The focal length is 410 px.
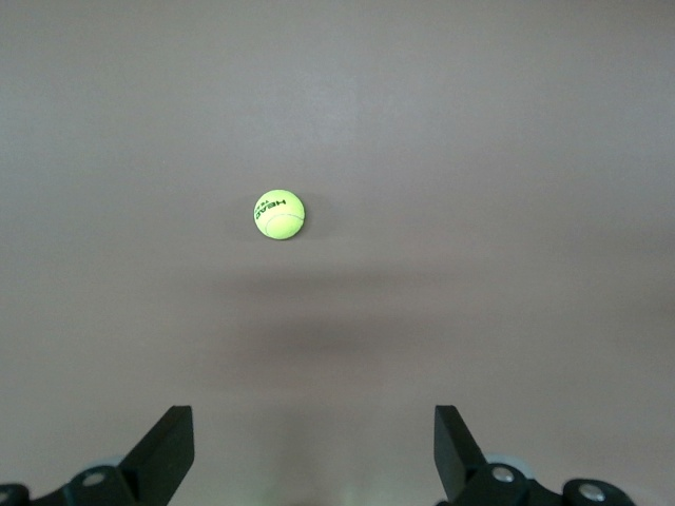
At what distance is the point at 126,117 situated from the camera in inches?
21.83

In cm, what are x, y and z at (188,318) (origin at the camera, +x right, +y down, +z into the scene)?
(-22.8, 9.2, 61.0)

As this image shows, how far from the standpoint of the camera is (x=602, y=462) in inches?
26.03

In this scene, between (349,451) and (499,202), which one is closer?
(499,202)

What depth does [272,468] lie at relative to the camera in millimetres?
659

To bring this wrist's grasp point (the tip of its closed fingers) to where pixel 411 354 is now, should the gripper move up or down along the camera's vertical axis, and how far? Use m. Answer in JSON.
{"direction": "down", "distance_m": 0.086}

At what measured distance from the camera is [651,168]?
0.57 meters

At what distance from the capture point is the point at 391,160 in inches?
22.39

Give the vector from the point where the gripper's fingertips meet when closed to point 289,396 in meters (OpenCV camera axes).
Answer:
(-0.069, 0.155, 0.471)

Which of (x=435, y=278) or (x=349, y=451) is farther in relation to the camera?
(x=349, y=451)

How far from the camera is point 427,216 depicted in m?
0.58

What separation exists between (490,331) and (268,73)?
0.49 meters

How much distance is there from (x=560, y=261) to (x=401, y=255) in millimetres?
236

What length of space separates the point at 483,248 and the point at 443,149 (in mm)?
154

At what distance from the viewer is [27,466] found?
654mm

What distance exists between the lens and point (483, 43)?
1.773 ft

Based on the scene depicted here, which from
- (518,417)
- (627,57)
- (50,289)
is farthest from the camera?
(518,417)

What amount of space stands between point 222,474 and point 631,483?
67.2 cm

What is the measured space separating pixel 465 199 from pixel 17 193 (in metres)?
0.64

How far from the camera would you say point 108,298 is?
60.3 centimetres

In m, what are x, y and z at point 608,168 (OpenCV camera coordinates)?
(0.378, -0.127, 0.573)

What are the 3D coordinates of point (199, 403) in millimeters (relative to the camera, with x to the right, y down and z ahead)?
(-220, 228, 636)

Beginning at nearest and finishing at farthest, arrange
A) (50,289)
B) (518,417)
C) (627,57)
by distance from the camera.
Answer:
(627,57) < (50,289) < (518,417)

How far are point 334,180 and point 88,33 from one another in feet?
1.24

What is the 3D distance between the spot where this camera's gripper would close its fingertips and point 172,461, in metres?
0.06

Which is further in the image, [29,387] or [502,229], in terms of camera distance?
[29,387]

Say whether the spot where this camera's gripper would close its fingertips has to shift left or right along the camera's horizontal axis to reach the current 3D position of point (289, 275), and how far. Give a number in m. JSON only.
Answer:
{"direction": "left", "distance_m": 0.065}
